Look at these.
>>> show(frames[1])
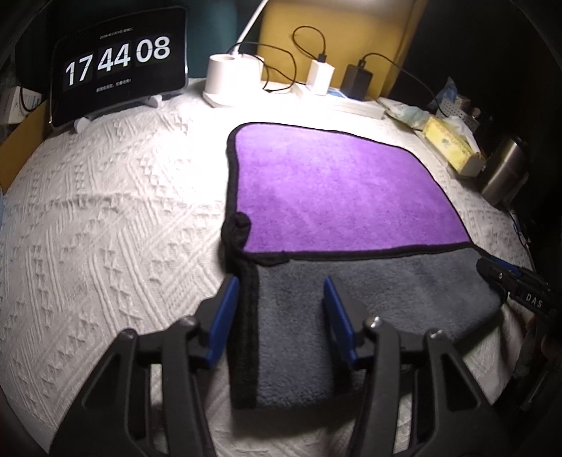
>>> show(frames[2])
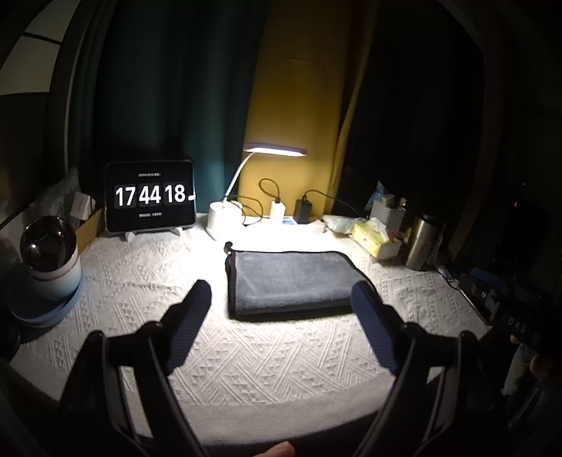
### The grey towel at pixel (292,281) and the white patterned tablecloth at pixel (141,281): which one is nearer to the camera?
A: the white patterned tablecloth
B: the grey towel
A

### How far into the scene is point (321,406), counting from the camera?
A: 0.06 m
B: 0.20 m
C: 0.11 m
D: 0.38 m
B

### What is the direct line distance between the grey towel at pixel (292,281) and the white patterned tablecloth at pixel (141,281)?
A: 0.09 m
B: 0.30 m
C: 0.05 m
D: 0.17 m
B

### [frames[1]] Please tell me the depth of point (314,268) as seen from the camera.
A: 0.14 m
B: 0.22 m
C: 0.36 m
A

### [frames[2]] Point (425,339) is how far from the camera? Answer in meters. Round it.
0.06 m

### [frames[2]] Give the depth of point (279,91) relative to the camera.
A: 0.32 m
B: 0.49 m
B

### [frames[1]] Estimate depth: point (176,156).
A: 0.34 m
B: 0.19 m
B

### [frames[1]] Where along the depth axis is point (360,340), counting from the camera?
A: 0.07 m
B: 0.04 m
A

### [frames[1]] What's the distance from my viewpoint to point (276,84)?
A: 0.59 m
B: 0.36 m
B

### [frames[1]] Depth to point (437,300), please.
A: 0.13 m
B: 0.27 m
A

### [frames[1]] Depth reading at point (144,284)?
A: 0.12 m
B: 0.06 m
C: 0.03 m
A

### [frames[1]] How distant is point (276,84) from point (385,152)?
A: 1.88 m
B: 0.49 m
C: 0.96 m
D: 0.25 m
D

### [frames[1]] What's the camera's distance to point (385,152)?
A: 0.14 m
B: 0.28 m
B

